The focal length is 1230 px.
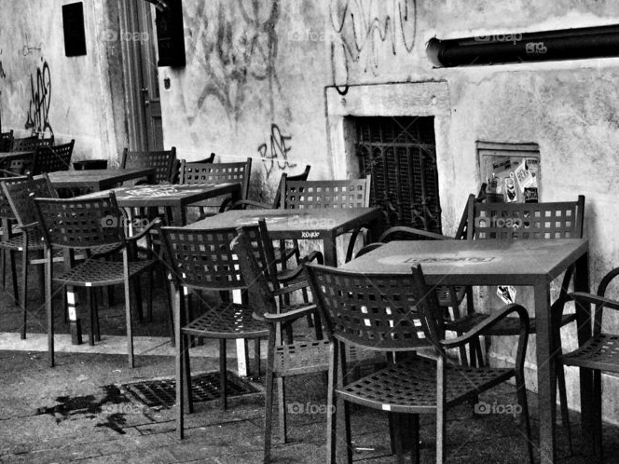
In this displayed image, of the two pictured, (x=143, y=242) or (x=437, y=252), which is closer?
(x=437, y=252)

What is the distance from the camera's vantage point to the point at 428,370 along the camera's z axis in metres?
4.82

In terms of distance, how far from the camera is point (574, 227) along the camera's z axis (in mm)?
5768

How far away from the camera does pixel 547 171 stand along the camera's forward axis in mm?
6107

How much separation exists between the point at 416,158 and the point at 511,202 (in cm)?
147

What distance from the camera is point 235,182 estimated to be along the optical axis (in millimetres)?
8657

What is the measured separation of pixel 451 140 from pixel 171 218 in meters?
2.75

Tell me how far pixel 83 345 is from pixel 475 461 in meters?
3.41

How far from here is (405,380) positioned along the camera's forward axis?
4.71 m

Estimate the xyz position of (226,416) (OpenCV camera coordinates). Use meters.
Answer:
(-0.42, 0.93, 6.13)

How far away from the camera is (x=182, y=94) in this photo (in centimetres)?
1065

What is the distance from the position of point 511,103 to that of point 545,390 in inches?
82.7

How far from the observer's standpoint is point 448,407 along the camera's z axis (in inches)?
170

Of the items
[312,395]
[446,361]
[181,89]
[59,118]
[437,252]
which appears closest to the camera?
[446,361]

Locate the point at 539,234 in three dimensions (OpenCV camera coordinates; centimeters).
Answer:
(110, 1, 587)

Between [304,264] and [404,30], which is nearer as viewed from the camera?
[304,264]

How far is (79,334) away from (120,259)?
213 centimetres

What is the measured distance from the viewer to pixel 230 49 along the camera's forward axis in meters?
9.59

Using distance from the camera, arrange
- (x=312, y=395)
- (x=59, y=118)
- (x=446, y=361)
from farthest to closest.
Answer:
(x=59, y=118) > (x=312, y=395) > (x=446, y=361)

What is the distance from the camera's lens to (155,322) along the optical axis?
27.9 feet

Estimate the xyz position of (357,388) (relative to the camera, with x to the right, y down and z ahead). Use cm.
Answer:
(18, 59, 462)

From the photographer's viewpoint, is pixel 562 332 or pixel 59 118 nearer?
pixel 562 332

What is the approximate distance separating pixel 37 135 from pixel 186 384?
933 centimetres
